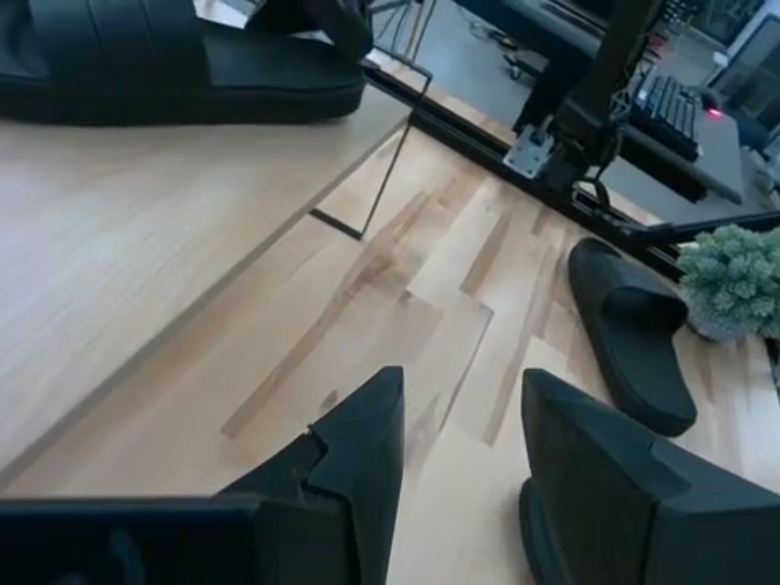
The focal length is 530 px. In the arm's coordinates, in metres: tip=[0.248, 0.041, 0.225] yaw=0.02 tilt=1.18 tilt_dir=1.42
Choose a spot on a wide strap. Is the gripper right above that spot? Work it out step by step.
Wide strap: pixel (117, 43)
Going straight down, the gripper lands at: (348, 539)
Offset right in the image ≈ -0.128 m
Offset up in the image ≈ 0.156 m
Image right, in the arm's axes = (cos(yaw), sin(yaw)) = (cos(0.02), sin(0.02)) = (1.000, 0.020)
Image up, in the arm's axes = (-sin(yaw), cos(yaw)) = (-0.020, 1.000)
Move = offset right * image right + offset up * image up = -0.128 * (1.000, 0.020) + 0.156 * (-0.020, 1.000) = (-0.131, 0.153) m
Target = tip + move = (0.248, 0.041) + (-0.131, 0.153) = (0.117, 0.194) m
Distance to move = sqrt((-0.131)^2 + 0.153^2) = 0.201 m
Lined up (within 0.02 m)? 0.201 >= 0.02, so no
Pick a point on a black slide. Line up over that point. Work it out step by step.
Black slide: pixel (57, 62)
Going straight down, the gripper lands at: (348, 539)
Offset right in the image ≈ -0.143 m
Offset up in the image ≈ 0.141 m
Image right, in the arm's axes = (cos(yaw), sin(yaw)) = (cos(0.02), sin(0.02)) = (1.000, 0.020)
Image up, in the arm's axes = (-sin(yaw), cos(yaw)) = (-0.020, 1.000)
Move = offset right * image right + offset up * image up = -0.143 * (1.000, 0.020) + 0.141 * (-0.020, 1.000) = (-0.146, 0.138) m
Target = tip + move = (0.248, 0.041) + (-0.146, 0.138) = (0.102, 0.179) m
Distance to move = sqrt((-0.146)^2 + 0.138^2) = 0.201 m
Lined up before the move (within 0.02 m)? 0.201 >= 0.02, so no
